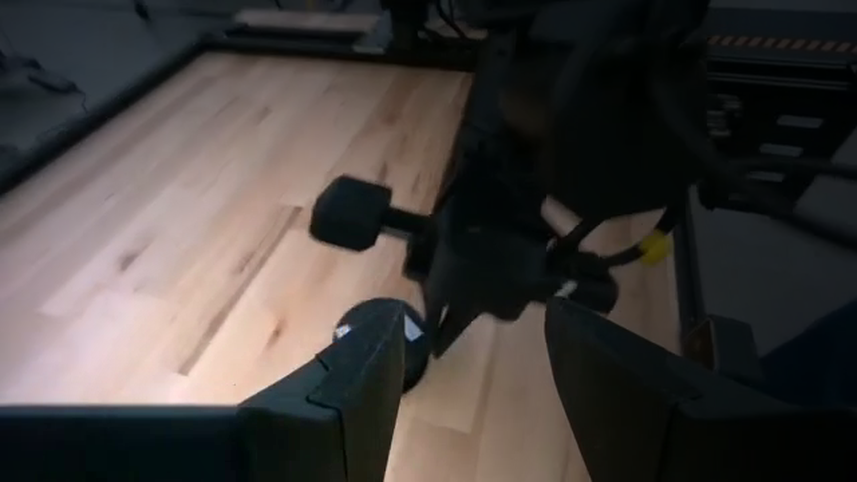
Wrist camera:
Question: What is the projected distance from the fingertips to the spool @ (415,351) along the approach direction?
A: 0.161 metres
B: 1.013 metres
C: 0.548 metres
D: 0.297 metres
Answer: A

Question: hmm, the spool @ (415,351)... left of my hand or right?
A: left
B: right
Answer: A

